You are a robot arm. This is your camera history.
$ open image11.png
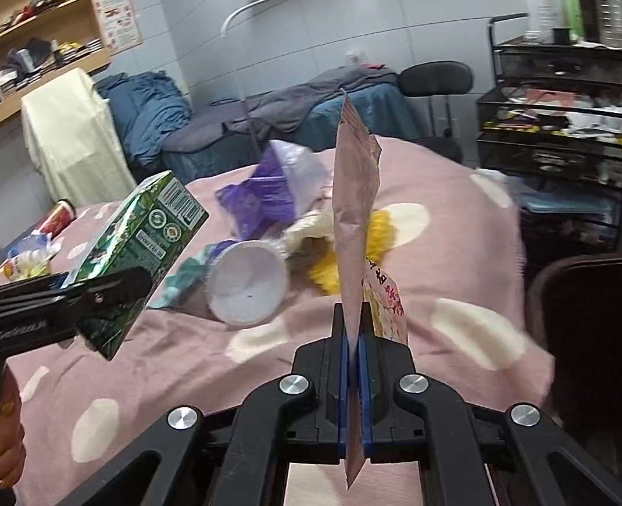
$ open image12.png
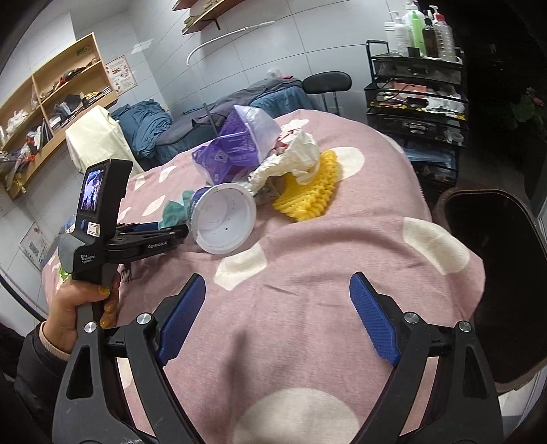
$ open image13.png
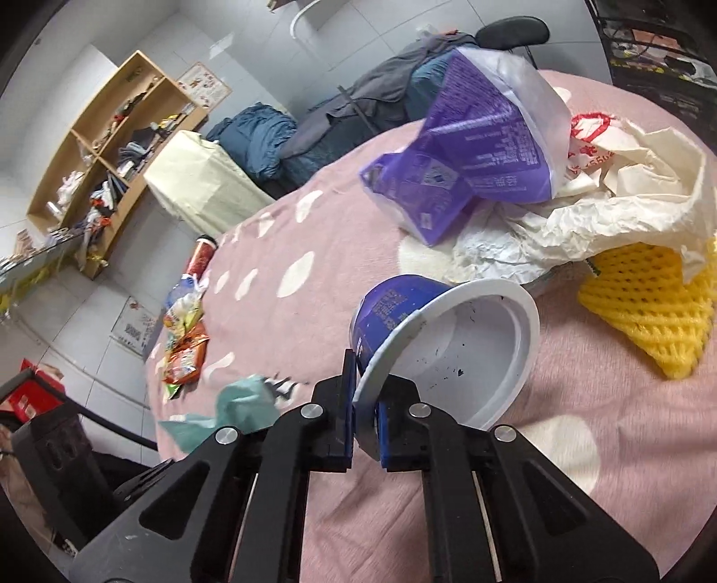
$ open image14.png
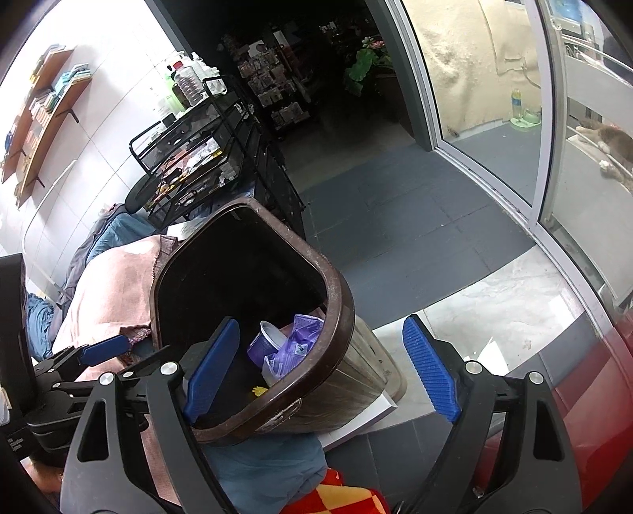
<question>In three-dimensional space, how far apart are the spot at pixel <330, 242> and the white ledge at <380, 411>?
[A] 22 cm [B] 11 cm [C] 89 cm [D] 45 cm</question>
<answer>[C] 89 cm</answer>
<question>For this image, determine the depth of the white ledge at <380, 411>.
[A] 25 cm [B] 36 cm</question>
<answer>[B] 36 cm</answer>
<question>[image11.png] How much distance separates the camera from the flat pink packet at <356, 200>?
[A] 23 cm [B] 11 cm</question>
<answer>[B] 11 cm</answer>
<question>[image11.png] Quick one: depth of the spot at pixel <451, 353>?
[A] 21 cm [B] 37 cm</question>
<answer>[A] 21 cm</answer>
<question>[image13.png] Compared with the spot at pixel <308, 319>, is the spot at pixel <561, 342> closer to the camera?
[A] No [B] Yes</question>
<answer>[B] Yes</answer>
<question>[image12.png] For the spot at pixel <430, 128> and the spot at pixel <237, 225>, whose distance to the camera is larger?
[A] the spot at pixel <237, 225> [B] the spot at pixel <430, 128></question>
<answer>[B] the spot at pixel <430, 128></answer>
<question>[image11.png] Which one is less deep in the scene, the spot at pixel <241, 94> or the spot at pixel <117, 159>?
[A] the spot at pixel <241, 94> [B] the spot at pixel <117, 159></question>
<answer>[B] the spot at pixel <117, 159></answer>
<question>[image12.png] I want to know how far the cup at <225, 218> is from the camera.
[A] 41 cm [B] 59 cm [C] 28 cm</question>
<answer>[C] 28 cm</answer>
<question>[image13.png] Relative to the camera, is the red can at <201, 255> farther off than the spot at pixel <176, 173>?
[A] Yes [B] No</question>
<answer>[B] No</answer>
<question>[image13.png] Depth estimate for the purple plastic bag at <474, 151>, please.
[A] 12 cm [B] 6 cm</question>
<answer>[A] 12 cm</answer>
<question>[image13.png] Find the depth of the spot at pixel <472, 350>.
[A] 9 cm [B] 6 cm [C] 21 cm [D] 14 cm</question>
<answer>[D] 14 cm</answer>
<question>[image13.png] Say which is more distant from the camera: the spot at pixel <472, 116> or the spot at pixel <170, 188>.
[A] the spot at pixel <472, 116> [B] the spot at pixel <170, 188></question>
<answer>[B] the spot at pixel <170, 188></answer>
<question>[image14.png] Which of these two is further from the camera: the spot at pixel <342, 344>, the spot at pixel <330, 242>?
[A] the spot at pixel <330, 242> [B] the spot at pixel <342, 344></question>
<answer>[A] the spot at pixel <330, 242></answer>
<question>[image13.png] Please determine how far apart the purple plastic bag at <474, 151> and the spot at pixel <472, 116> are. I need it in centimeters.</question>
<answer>2 cm</answer>
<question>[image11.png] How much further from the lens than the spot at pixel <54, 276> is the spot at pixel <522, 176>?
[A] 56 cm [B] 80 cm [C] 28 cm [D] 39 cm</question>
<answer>[A] 56 cm</answer>
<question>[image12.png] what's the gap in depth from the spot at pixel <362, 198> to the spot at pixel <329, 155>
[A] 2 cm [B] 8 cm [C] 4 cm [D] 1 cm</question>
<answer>[C] 4 cm</answer>
